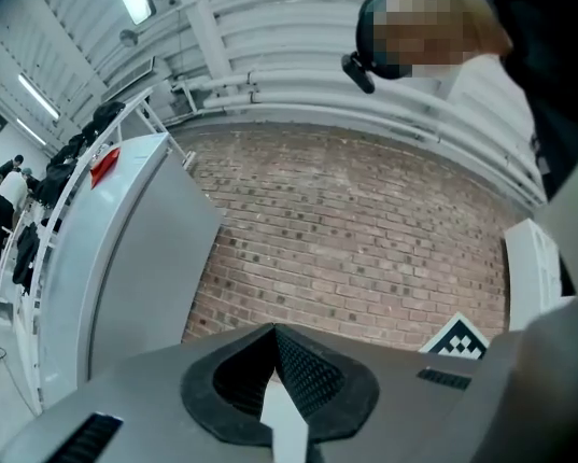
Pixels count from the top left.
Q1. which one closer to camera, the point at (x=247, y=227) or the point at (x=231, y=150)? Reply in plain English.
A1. Looking at the point at (x=247, y=227) and the point at (x=231, y=150), what sits nearer the lens is the point at (x=247, y=227).

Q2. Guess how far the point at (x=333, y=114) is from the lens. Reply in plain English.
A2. The point at (x=333, y=114) appears at a camera distance of 1104 millimeters.

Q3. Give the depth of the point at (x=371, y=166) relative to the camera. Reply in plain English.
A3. The distance between the lens and the point at (x=371, y=166) is 1053 millimeters.

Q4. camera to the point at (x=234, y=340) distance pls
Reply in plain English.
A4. The distance between the camera and the point at (x=234, y=340) comes out to 74 millimeters.

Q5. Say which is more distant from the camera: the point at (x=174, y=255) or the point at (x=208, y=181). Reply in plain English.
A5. Given the point at (x=174, y=255) and the point at (x=208, y=181), the farther one from the lens is the point at (x=208, y=181).

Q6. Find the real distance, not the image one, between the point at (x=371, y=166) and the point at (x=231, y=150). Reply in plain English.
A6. In the real scene, the point at (x=371, y=166) and the point at (x=231, y=150) are separated by 1049 millimeters, point to point.

